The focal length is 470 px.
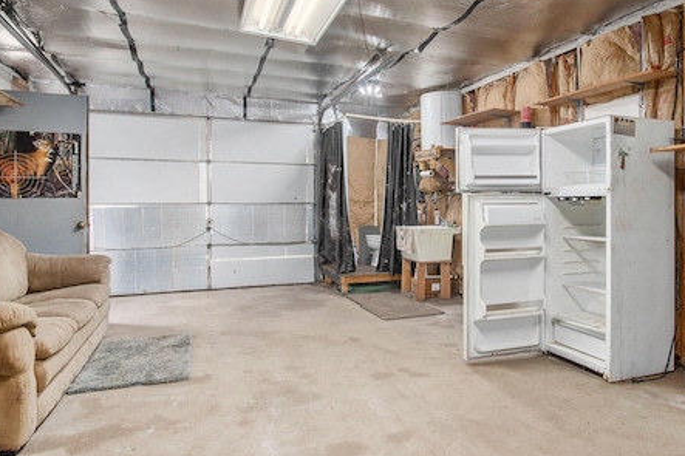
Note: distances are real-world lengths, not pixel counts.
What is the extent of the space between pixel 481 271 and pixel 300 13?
2.27 meters

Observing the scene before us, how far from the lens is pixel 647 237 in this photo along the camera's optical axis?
9.58ft

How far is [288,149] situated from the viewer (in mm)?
6994

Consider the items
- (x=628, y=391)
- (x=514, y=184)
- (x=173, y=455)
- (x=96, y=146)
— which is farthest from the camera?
(x=96, y=146)

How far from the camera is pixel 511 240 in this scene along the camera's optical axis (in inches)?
137

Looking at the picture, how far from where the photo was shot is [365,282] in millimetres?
6055

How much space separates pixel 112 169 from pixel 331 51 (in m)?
3.50

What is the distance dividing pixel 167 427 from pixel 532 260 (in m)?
2.64

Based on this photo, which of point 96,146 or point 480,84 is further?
point 96,146

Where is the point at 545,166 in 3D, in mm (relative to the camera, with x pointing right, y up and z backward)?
(1543, 470, -3435)

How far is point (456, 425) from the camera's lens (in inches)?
95.2

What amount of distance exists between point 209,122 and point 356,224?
8.08ft

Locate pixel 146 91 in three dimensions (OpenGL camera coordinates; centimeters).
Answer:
(-256, 181, -649)

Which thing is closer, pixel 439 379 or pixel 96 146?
pixel 439 379

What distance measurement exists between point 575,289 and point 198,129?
205 inches

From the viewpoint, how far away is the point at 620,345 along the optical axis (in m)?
2.88

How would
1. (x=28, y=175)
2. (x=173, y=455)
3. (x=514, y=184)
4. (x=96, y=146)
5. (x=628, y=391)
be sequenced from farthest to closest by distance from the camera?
1. (x=96, y=146)
2. (x=28, y=175)
3. (x=514, y=184)
4. (x=628, y=391)
5. (x=173, y=455)

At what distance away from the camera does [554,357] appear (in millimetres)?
3432

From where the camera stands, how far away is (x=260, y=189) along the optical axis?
6.91 meters

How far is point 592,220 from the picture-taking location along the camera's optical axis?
3.59 m

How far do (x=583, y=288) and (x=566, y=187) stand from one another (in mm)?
731

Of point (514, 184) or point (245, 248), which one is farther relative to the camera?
point (245, 248)

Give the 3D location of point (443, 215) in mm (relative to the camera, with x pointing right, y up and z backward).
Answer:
(1340, 167, -6133)
